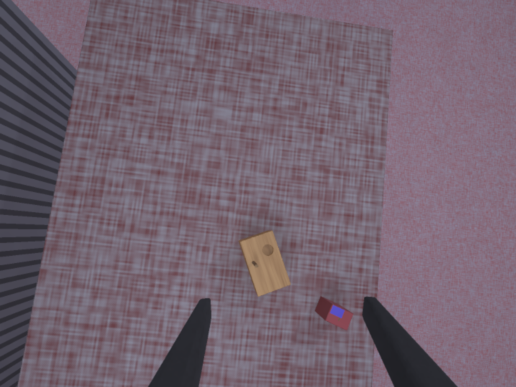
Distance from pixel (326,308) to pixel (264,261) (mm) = 114
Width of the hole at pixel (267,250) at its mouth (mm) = 15
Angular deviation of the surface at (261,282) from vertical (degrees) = 90
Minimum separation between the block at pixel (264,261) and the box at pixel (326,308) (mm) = 64
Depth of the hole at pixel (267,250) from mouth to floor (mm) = 6
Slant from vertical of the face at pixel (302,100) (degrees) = 90
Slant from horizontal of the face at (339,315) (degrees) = 0
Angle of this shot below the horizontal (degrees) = 81
